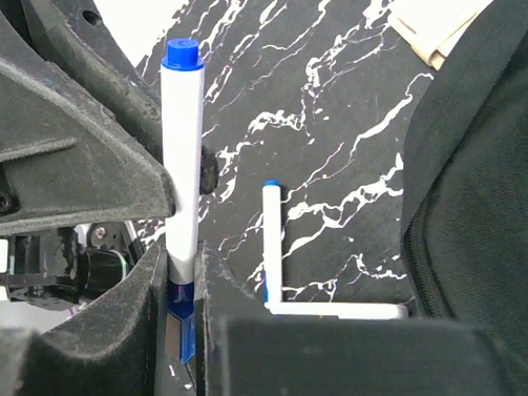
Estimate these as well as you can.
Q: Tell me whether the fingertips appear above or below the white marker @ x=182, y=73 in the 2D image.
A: Below.
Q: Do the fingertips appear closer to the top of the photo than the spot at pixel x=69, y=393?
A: Yes.
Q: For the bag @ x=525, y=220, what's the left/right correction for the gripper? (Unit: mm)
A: Right 177 mm.
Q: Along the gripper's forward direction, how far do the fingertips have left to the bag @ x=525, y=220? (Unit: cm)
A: About 5.9 cm.
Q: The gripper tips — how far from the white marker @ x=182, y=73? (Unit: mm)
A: About 67 mm.
